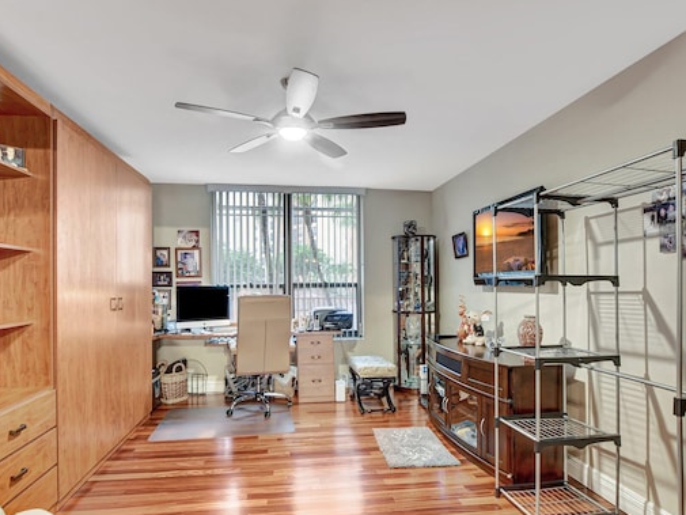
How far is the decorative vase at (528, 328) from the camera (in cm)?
297.5
